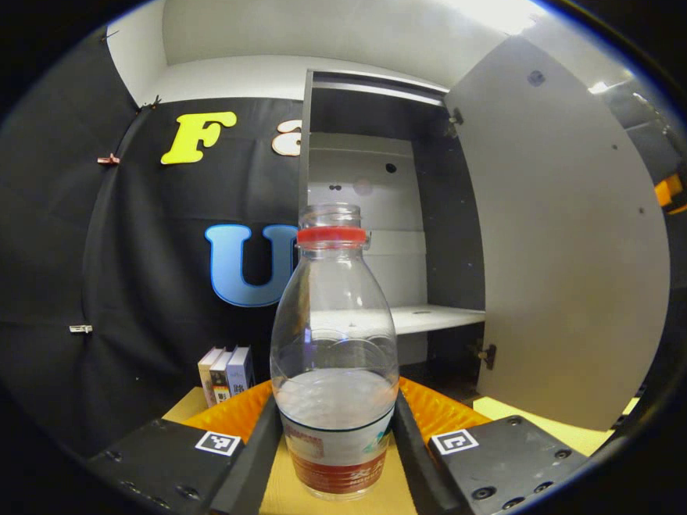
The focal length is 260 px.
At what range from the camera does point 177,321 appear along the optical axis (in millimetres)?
675

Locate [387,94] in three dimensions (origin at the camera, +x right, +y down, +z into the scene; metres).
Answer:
(0.111, -0.454, 0.483)

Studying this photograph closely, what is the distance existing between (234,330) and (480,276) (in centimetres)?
72.8

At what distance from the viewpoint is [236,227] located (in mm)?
773

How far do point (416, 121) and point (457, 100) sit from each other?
17.4 centimetres

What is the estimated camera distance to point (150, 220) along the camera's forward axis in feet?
2.251

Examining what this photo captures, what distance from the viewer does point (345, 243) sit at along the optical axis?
0.106 metres

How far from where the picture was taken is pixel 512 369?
33.3 cm

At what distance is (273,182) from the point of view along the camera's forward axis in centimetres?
84.1

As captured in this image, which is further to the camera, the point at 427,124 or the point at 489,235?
the point at 427,124

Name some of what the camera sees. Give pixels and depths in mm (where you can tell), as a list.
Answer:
- door [563,242]
- bottle [334,366]: 90 mm
- white shelf [434,318]
- cabinet [384,210]: 721 mm

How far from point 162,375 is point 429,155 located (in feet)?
4.025

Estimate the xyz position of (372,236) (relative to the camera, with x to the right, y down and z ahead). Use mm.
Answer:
(83, -68, 705)

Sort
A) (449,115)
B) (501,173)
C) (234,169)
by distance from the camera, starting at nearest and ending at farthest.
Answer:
(501,173)
(449,115)
(234,169)

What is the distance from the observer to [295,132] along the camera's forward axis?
0.905m

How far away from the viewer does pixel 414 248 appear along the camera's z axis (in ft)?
2.383

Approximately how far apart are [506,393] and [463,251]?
1.214 ft

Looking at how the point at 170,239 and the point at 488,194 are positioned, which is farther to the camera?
the point at 170,239
